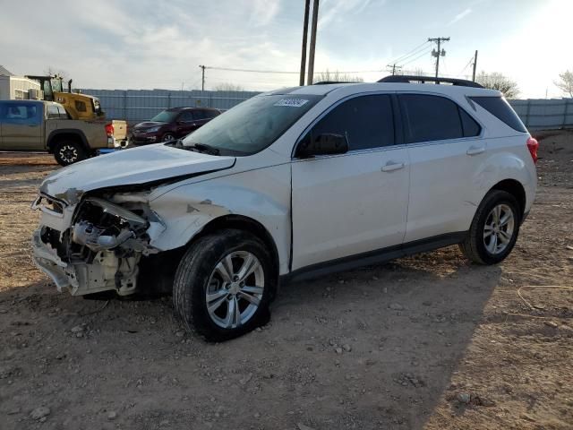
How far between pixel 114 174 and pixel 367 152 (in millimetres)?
2023

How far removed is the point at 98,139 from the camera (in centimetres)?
1428

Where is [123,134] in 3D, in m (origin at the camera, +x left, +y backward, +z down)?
(5.02, -15.88, -2.46)

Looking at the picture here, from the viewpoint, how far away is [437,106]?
16.1 feet

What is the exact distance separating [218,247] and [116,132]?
12.6 meters

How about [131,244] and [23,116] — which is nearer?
[131,244]

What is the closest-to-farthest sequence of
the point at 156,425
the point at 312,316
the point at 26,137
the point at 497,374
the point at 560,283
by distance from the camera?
the point at 156,425, the point at 497,374, the point at 312,316, the point at 560,283, the point at 26,137

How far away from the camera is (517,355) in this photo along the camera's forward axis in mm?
3543

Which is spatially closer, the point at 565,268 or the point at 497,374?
the point at 497,374

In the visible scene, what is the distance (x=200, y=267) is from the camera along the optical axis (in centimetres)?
343

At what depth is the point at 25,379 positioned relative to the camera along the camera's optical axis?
3.18 meters

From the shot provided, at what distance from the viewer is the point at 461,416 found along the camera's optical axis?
2.86 m

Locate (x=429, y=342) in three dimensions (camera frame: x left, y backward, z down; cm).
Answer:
(-103, -374, 92)

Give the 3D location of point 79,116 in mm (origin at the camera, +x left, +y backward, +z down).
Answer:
(9239, -23062, -4370)

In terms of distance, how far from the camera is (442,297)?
4.61m

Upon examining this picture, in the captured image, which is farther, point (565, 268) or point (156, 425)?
point (565, 268)

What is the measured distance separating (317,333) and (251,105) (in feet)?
7.27

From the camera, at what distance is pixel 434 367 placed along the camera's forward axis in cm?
338

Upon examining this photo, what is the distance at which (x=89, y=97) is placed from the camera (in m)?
23.8

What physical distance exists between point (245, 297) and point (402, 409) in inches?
54.0

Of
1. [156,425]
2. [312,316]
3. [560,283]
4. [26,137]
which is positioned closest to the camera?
[156,425]

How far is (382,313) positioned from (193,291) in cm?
166

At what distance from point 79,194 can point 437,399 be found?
257cm
